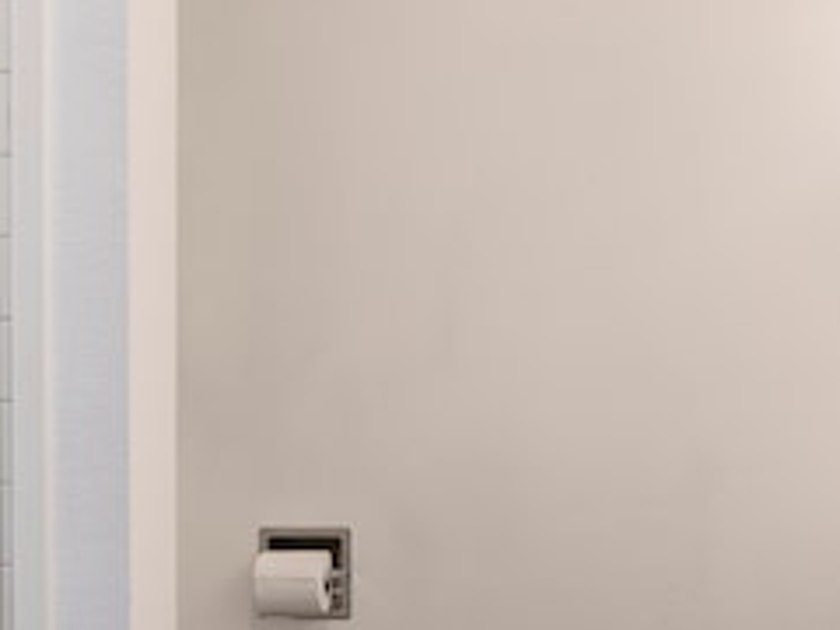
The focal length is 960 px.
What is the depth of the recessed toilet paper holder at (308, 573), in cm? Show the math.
Opposite edges: (252, 573), (352, 573)
Actual size ≈ 16.7 cm
Size in the image = 352 - 252 = 100 px
Distance = focal length · actual size / size in the image = 960 · 16.7 / 100 = 160.3 cm
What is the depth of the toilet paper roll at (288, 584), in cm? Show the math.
Opposite edges: (252, 589), (334, 589)
Actual size ≈ 13.0 cm
Size in the image = 334 - 252 = 82 px
Distance = focal length · actual size / size in the image = 960 · 13.0 / 82 = 152.2 cm
